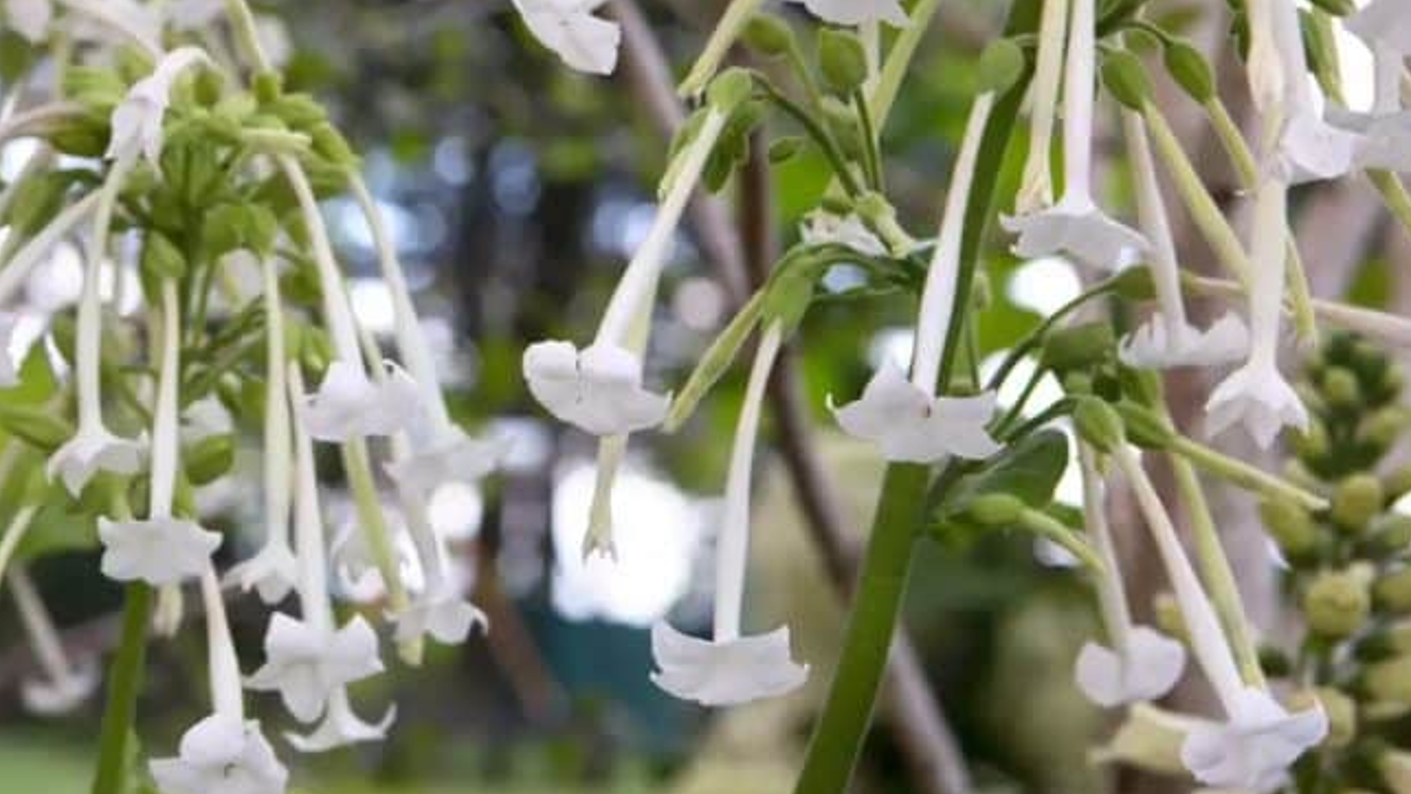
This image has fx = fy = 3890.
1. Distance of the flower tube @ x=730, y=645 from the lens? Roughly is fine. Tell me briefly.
80 centimeters, roughly.
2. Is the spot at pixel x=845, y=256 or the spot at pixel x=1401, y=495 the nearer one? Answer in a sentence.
The closer one is the spot at pixel x=845, y=256.
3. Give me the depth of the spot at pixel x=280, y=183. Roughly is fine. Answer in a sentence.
The spot at pixel x=280, y=183 sits about 96 centimeters away.
